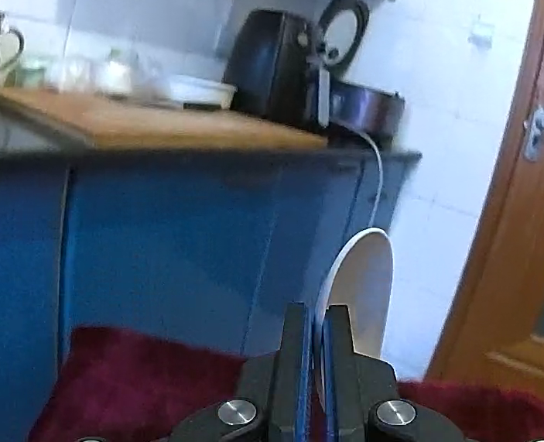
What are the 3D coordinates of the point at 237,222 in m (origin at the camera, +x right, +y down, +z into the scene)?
(-0.061, 0.003, 0.854)

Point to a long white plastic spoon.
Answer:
[359, 282]

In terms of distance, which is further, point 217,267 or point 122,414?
point 217,267

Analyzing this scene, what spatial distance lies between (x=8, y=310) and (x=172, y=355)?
0.698 ft

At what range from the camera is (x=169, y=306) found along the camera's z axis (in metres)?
0.77

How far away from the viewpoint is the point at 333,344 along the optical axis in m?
0.10

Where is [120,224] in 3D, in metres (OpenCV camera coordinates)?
(-0.205, 0.006, 0.625)

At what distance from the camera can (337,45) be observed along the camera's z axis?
1504 mm

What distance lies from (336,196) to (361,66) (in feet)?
2.21

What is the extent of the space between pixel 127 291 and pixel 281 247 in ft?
1.37

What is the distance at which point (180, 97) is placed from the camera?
3.297ft

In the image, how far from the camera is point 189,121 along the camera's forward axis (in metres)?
0.78

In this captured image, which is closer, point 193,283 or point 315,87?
point 193,283

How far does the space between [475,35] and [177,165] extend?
3.860ft

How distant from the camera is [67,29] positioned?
940 millimetres

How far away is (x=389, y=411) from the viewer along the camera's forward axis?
78 millimetres

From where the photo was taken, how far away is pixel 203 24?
1261mm

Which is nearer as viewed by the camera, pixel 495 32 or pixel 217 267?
pixel 217 267
